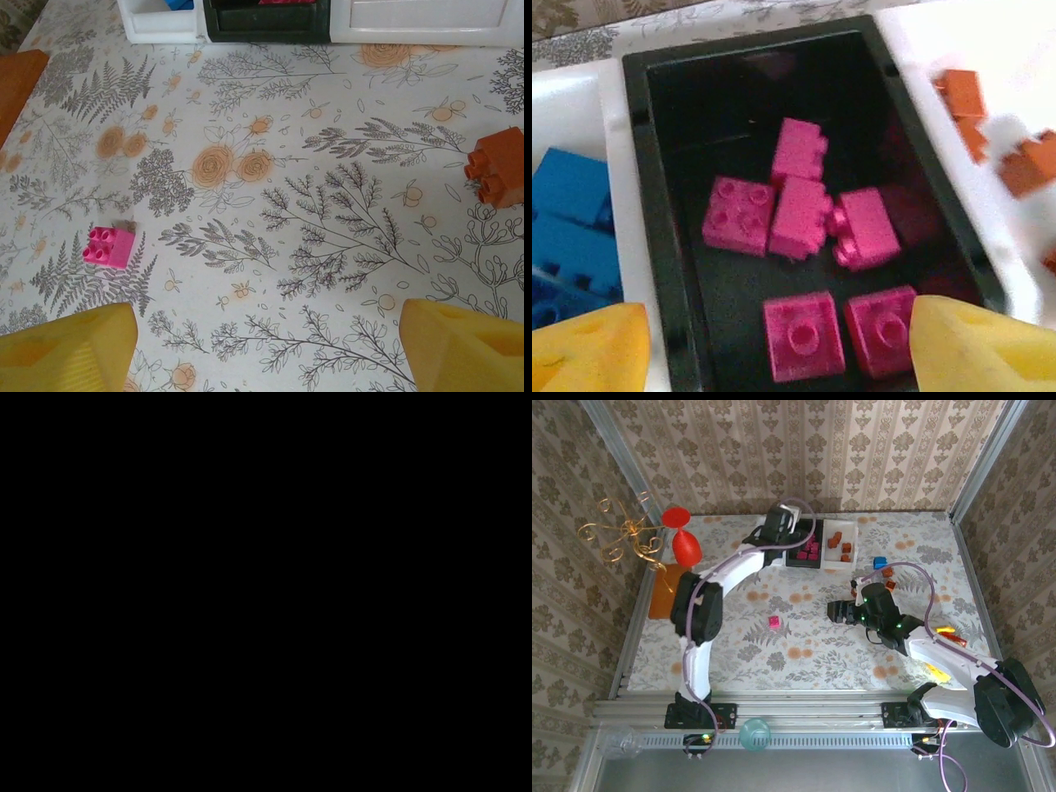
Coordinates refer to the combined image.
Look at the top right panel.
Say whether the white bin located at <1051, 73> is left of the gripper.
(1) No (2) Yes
(1)
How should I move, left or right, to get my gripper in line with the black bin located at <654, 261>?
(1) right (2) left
(2)
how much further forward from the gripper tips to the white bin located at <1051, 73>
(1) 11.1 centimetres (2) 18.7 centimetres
(2)
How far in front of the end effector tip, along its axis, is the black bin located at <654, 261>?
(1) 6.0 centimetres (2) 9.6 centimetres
(1)
